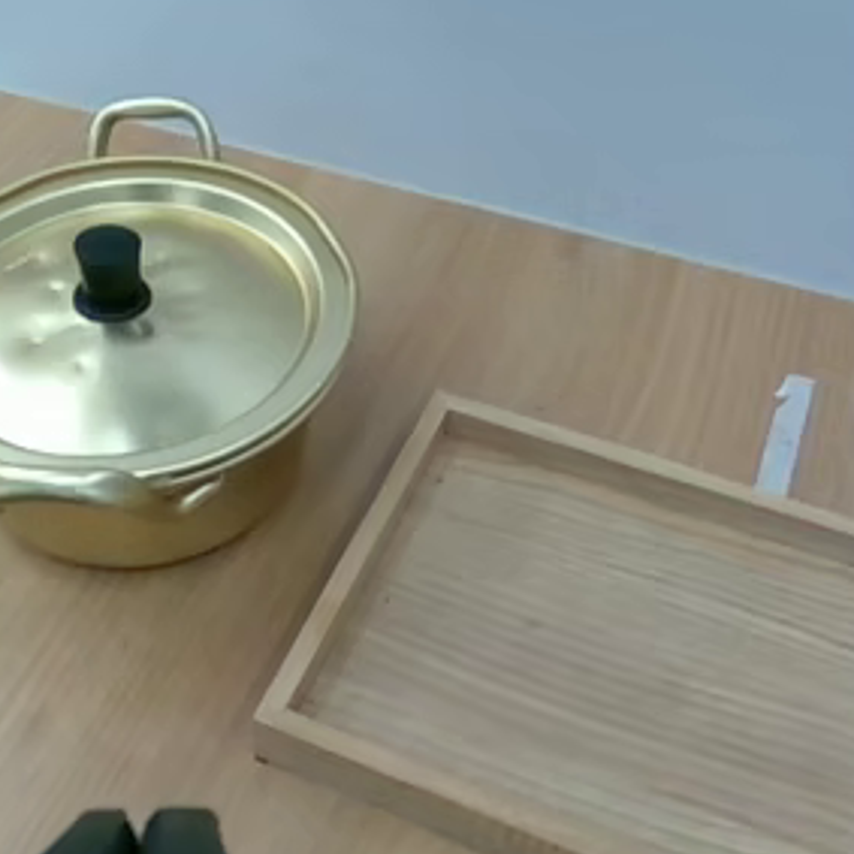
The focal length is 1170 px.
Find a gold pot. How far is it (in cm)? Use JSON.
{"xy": [119, 342], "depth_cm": 39.6}
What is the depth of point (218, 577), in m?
0.429
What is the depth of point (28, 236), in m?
0.447
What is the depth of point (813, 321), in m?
0.503
